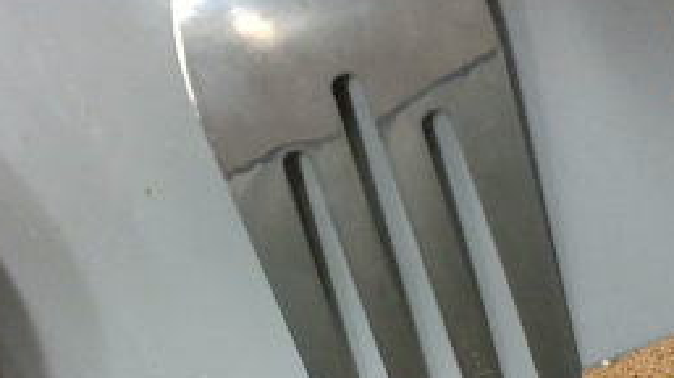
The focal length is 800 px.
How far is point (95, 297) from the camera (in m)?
0.128
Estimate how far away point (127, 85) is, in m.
0.114
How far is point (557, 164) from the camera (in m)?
0.113
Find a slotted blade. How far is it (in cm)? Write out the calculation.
Location: (360, 114)
Endpoints: (261, 255), (535, 184)
Apparent span = √((535 - 261)² + (255 - 184)²) = 283 px
True span ≈ 4.1 cm
Depth = focal length × true span / apparent span = 800 × 4.1 / 283 = 11.6 cm
